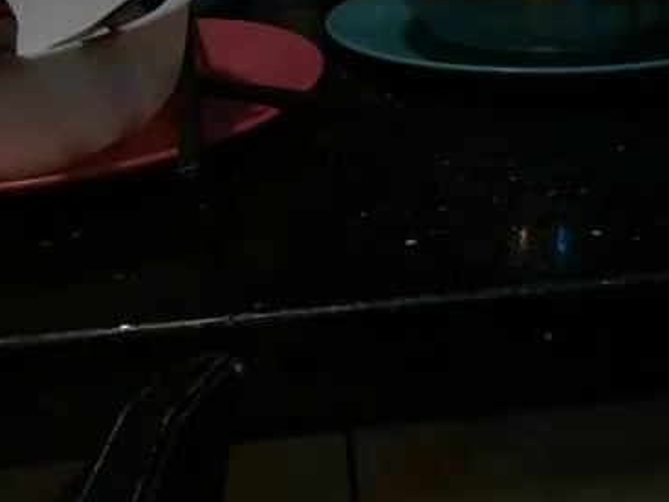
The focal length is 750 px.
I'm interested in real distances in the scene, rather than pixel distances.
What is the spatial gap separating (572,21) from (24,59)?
20.8cm

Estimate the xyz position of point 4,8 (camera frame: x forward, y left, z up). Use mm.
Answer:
(195, 80, 59)

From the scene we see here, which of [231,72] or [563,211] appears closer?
[563,211]

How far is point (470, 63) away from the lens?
33.5 centimetres

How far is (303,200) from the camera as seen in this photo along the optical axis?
0.827 feet

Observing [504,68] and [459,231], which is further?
[504,68]

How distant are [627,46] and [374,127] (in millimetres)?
118

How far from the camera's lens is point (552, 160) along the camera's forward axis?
0.868 ft

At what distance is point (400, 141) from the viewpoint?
28.8 centimetres

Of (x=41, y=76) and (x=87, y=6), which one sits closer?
(x=41, y=76)

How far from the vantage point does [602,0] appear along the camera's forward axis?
11.86 inches

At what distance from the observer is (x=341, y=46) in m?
0.396

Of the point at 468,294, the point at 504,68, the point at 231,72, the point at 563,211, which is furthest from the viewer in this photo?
the point at 231,72

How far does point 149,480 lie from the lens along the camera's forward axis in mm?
75

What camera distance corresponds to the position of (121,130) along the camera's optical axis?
0.885 feet

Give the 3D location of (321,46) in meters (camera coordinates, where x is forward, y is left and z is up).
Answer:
(0.399, 0.006, 0.106)

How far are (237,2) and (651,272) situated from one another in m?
0.435

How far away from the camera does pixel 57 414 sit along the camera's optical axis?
0.680ft

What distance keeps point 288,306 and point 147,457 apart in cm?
12.1

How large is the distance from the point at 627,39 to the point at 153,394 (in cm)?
29.0

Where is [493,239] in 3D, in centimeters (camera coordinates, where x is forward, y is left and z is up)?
(21.9, -4.8, 0.4)

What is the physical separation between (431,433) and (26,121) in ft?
0.534

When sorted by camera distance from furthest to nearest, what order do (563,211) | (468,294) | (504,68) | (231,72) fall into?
(231,72), (504,68), (563,211), (468,294)
